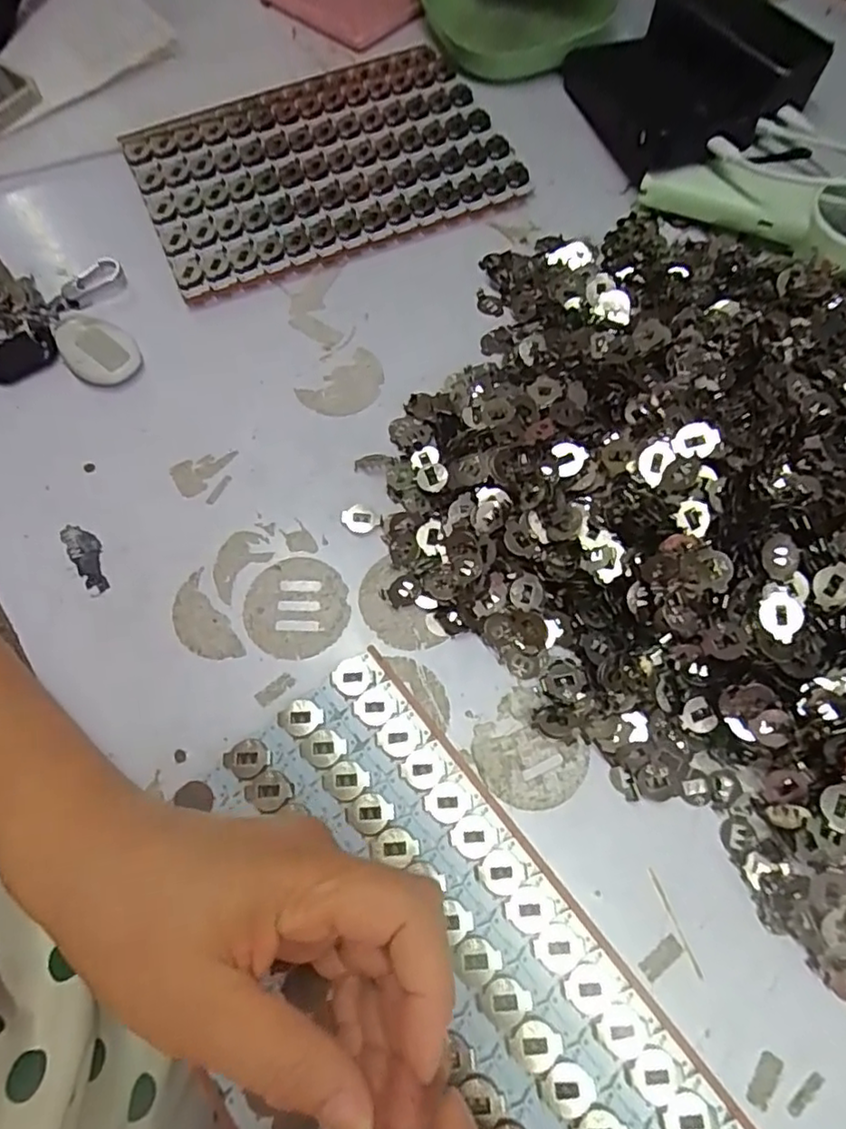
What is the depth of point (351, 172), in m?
0.43
